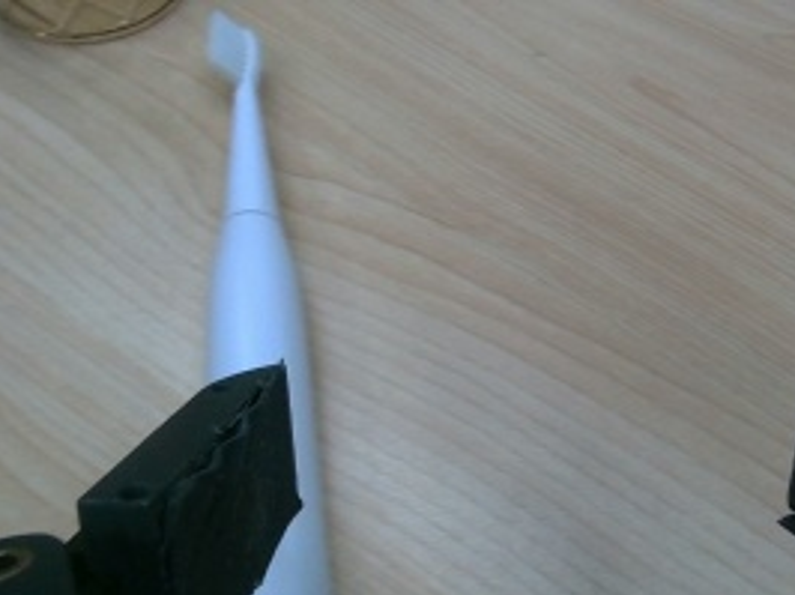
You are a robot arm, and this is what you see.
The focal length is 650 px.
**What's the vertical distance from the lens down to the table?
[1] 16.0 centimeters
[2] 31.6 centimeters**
[1]

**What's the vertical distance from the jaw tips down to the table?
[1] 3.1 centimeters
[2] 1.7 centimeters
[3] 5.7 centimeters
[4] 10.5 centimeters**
[3]

